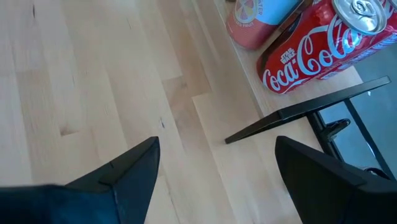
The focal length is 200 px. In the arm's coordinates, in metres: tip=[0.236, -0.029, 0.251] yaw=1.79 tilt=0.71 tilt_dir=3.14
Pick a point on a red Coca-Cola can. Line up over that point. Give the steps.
Red Coca-Cola can: pixel (316, 46)
Spot straight below the gripper: (175, 169)
Offset right in the picture ≈ 0.105 m
Offset up in the picture ≈ 0.099 m
Picture right, in the arm's axes = (cos(yaw), sin(yaw)) = (cos(1.79), sin(1.79)) = (-0.217, 0.976)
Picture up, in the arm's axes = (-sin(yaw), cos(yaw)) = (-0.976, -0.217)
Move = offset right · picture right + offset up · picture up = 0.105 · (-0.217, 0.976) + 0.099 · (-0.976, -0.217) = (-0.119, 0.081) m
Target = tip + move = (0.236, -0.029) + (-0.119, 0.081) = (0.117, 0.052) m
Distance to move = √((-0.119)² + 0.081²) = 0.144 m
Already lined up (within 0.02 m)? 0.144 ≥ 0.02, so no
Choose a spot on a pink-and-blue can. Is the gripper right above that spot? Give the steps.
Pink-and-blue can: pixel (257, 15)
Spot straight below the gripper: (175, 169)
Offset right in the picture ≈ 0.069 m
Offset up in the picture ≈ 0.157 m
Picture right, in the arm's axes = (cos(yaw), sin(yaw)) = (cos(1.79), sin(1.79)) = (-0.217, 0.976)
Picture up, in the arm's axes = (-sin(yaw), cos(yaw)) = (-0.976, -0.217)
Move = offset right · picture right + offset up · picture up = 0.069 · (-0.217, 0.976) + 0.157 · (-0.976, -0.217) = (-0.168, 0.033) m
Target = tip + move = (0.236, -0.029) + (-0.168, 0.033) = (0.068, 0.004) m
Distance to move = √((-0.168)² + 0.033²) = 0.171 m
Lined up (within 0.02 m)? 0.171 ≥ 0.02, so no
